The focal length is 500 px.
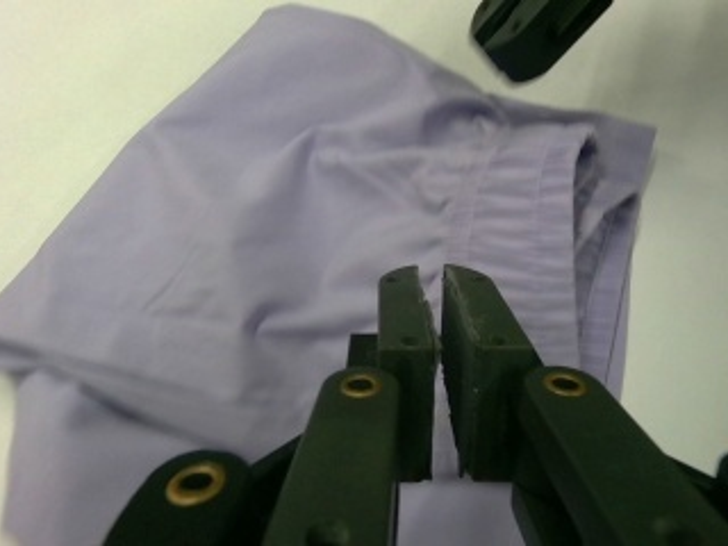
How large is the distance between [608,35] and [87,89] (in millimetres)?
289

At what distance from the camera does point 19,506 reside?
140 mm

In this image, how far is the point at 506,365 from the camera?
7.4cm

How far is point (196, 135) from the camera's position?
209 mm

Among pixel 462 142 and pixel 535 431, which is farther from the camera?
pixel 462 142

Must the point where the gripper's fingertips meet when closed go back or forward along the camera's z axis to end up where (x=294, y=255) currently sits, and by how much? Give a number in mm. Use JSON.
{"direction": "forward", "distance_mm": 73}

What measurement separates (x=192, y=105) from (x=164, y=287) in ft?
0.283

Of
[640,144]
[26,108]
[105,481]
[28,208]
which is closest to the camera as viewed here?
[105,481]

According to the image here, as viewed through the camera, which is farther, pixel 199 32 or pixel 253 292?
pixel 199 32

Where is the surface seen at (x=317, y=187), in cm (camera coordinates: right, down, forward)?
(-1.8, -3.4, 20.1)

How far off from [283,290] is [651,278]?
13.7 cm

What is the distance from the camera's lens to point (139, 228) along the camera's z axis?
0.187 metres

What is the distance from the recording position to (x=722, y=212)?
19.3 cm

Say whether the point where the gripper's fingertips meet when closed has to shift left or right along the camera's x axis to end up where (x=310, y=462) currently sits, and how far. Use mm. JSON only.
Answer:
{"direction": "left", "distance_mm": 22}

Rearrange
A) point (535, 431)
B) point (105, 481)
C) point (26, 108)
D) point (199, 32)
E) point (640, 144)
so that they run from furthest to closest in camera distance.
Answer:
point (199, 32) > point (26, 108) > point (640, 144) > point (105, 481) > point (535, 431)

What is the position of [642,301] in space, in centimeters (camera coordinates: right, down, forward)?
(10.2, 1.0, 17.4)

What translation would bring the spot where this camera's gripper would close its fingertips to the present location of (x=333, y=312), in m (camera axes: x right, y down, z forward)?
(-0.026, 0.006, 0.052)

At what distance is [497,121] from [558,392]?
0.177m

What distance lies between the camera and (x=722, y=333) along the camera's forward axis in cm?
16.5

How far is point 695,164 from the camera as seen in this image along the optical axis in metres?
0.208

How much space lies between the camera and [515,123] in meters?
0.218

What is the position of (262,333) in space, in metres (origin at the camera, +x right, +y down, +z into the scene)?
(-0.034, 0.020, 0.169)

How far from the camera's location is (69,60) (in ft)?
0.964

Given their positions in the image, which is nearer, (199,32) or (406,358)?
(406,358)

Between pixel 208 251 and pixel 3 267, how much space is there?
0.098m

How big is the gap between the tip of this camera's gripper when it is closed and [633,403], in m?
0.090

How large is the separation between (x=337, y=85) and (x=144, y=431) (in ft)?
0.519
